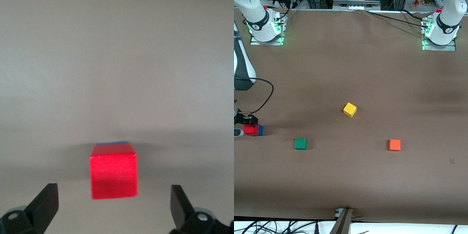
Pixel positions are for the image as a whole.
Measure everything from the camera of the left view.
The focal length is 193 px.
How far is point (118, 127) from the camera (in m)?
0.295
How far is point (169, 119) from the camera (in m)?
0.301
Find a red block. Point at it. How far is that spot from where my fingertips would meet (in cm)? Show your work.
Where the fingertips would meet: pixel (116, 189), depth ≈ 16.4 cm
Red block: pixel (113, 175), depth ≈ 21.8 cm
Forward = object depth - fingertip depth = 21.8 - 16.4 = 5.4 cm
Right of the fingertips ≈ -0.7 cm
Down from the fingertips ≈ 0.4 cm
Distance = √(forward² + right² + down²) = √(5.4² + (-0.7)² + 0.4²) = 5.5 cm
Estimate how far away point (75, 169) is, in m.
0.295
